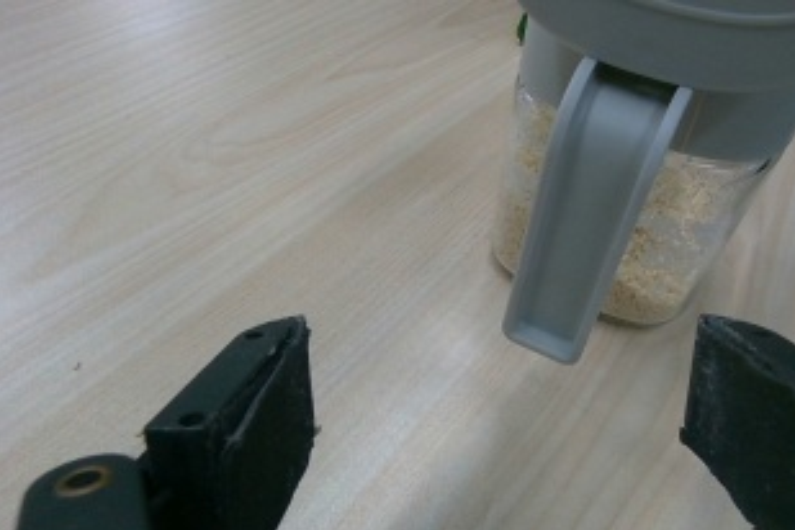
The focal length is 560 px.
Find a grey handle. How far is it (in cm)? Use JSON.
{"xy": [618, 117], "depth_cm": 11.0}
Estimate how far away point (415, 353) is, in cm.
16.9
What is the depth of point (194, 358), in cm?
16.1
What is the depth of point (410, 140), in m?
0.24
